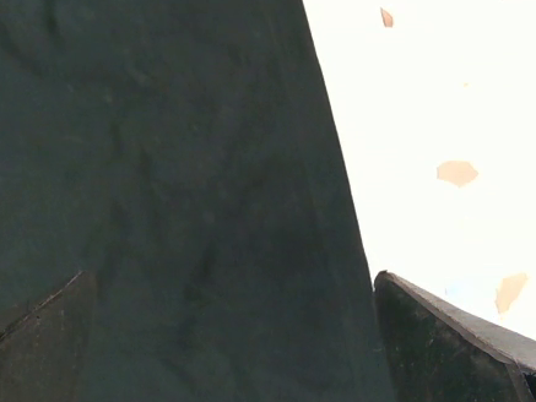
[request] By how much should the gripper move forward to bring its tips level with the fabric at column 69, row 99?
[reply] 123 millimetres or so.
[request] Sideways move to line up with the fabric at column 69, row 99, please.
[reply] 84 millimetres left or so.
